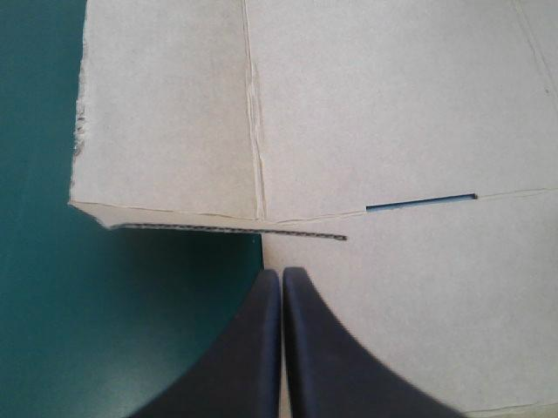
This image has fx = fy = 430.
Measured only along the gripper's pointing direction, how far away from the fingertips is the teal-green cover seen at (105, 331)? Round it. 0.09m
Where is the teal-green cover seen at (105, 331) vertically relative to where my hand is pointing, in the wrist camera image? Round it. down: 0.08m
Is it a move to the right to line the TCP up with the teal-green cover seen at (105, 331)? Reply YES or NO. NO
